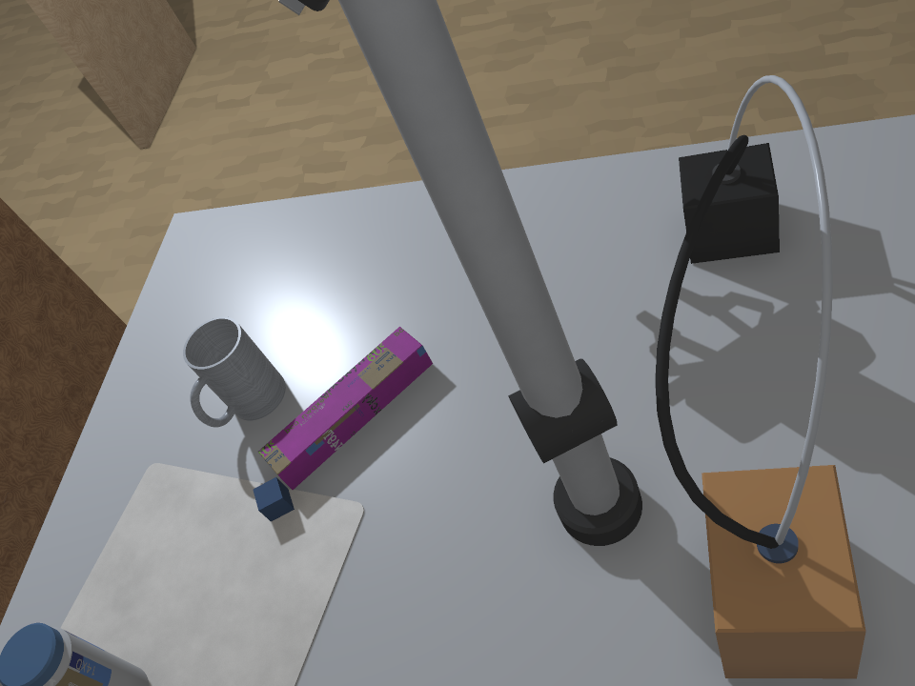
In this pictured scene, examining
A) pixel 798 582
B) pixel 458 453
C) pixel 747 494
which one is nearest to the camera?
pixel 798 582

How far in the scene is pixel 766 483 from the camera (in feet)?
2.198

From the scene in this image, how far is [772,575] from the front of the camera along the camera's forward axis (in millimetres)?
630

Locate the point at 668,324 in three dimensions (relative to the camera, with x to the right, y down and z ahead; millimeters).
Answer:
(144, -13, 596)

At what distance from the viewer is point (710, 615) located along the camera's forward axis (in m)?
0.743

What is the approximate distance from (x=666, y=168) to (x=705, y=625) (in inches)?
21.79

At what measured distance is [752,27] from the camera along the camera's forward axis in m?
2.127

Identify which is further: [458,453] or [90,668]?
[458,453]

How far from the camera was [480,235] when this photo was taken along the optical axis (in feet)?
1.749

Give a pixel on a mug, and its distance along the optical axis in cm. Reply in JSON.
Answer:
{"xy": [233, 374], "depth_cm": 95.6}

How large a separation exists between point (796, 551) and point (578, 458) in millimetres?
175

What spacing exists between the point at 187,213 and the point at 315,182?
1.017 metres

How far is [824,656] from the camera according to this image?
0.644m

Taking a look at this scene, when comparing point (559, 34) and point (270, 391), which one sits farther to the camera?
point (559, 34)

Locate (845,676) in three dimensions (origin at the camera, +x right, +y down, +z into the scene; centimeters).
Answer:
(30.1, 25.9, 67.9)

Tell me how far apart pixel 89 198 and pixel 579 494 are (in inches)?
87.54

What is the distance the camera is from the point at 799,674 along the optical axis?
683 millimetres

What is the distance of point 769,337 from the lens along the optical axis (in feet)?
2.890
